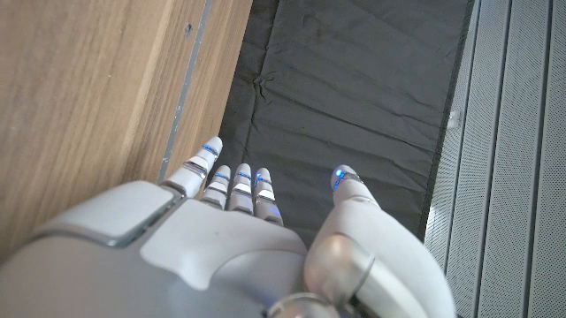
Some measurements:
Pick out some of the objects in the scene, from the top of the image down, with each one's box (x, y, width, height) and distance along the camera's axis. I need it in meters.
dark gray fabric sheet: [218, 0, 251, 245], 0.699 m
wooden cabinet: [0, 0, 251, 260], 0.131 m
white perforated metal panel: [424, 1, 55, 268], 1.473 m
white perforated metal panel: [447, 1, 63, 316], 1.257 m

